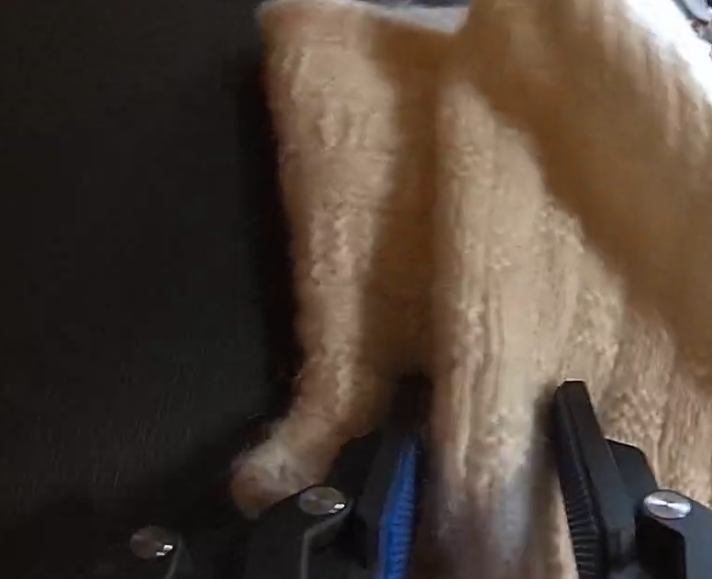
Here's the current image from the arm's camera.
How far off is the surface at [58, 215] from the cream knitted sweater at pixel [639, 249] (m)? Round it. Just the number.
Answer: 0.14
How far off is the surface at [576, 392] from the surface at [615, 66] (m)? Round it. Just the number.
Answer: 0.08
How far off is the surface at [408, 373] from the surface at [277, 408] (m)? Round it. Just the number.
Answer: 0.03
